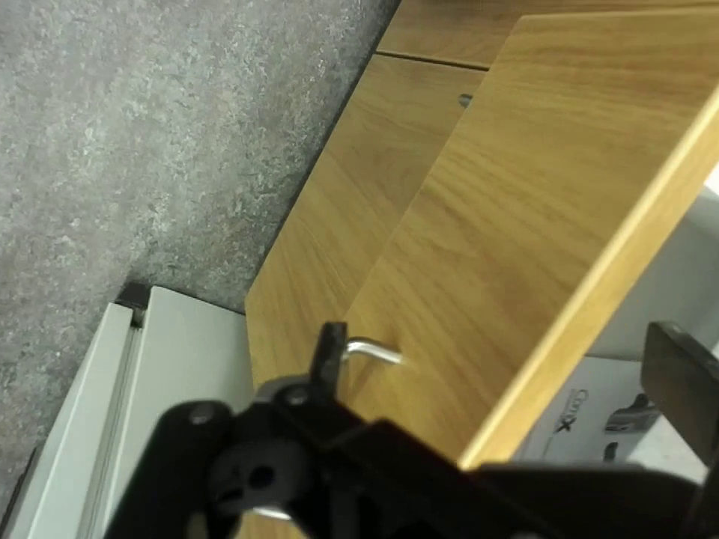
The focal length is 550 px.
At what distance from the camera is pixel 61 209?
92.5 centimetres

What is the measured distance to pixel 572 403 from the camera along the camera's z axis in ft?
1.17

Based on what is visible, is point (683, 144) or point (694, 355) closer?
point (694, 355)

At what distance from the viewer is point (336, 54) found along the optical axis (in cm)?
92.0

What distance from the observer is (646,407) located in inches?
14.95

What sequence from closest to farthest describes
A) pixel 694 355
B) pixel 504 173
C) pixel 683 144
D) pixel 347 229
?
pixel 694 355 < pixel 683 144 < pixel 504 173 < pixel 347 229

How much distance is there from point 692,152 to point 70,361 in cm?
108.9

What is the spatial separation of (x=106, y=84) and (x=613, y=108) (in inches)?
33.60

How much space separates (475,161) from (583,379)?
17.2 centimetres

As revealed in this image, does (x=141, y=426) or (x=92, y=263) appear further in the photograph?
(x=92, y=263)

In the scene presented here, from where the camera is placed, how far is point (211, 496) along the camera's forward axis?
0.309ft

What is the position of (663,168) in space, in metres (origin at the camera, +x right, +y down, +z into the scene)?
(0.096, -0.032, 0.169)

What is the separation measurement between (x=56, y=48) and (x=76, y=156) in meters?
0.16

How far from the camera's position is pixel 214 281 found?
3.376 feet

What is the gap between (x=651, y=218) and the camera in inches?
6.83

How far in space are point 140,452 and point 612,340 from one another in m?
0.53

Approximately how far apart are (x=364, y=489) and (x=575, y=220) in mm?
142

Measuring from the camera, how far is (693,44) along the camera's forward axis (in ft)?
0.58

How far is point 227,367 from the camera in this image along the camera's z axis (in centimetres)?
87.2

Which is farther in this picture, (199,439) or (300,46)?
(300,46)

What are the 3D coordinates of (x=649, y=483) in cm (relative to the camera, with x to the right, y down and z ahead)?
(4.9, 3.6, 9.0)

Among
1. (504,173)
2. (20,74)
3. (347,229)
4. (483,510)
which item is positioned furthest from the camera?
(20,74)

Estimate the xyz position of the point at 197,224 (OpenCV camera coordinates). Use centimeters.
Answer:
(-28.4, -8.0, 98.1)
